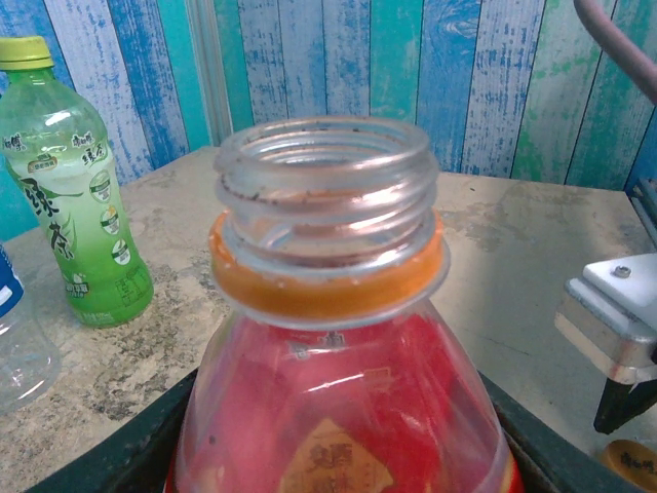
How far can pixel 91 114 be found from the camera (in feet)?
0.92

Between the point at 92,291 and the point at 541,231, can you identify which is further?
the point at 541,231

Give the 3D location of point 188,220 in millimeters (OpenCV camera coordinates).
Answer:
(-182, -34, 513)

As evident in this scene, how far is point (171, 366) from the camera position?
0.30 metres

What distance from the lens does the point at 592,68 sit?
545 millimetres

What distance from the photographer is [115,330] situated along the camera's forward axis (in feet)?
1.11

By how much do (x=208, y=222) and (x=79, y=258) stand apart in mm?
209

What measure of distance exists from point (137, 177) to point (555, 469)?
72.1 centimetres

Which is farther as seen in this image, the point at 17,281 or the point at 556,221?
the point at 556,221

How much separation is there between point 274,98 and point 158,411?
75.4 cm

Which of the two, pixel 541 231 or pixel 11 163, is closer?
pixel 11 163

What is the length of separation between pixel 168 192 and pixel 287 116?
0.29m

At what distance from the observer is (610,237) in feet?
1.46

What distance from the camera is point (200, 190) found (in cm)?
59.5

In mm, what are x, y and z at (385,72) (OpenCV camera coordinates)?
(90, -285, 653)

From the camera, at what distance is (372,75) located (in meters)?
0.66

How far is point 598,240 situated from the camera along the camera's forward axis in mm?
442

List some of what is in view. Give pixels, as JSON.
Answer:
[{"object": "uncapped red bottle", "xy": [339, 411]}]
